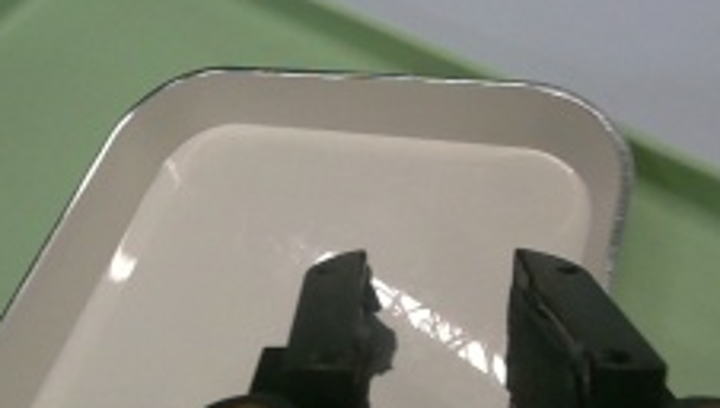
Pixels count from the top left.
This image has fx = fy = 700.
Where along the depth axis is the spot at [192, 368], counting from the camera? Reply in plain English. The spot at [192, 368] has a depth from the camera of 0.183 m.
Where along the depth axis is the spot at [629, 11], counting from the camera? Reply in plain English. The spot at [629, 11] has a depth from the camera of 0.211 m.
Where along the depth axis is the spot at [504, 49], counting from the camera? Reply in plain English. The spot at [504, 49] has a depth from the camera of 0.217 m.
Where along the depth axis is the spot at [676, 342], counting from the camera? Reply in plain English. The spot at [676, 342] has a depth from the camera of 0.147 m.
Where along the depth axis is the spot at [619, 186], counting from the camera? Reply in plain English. The spot at [619, 186] has a depth from the camera of 0.162 m.
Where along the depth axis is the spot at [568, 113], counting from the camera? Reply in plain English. The spot at [568, 113] has a depth from the camera of 0.177 m.
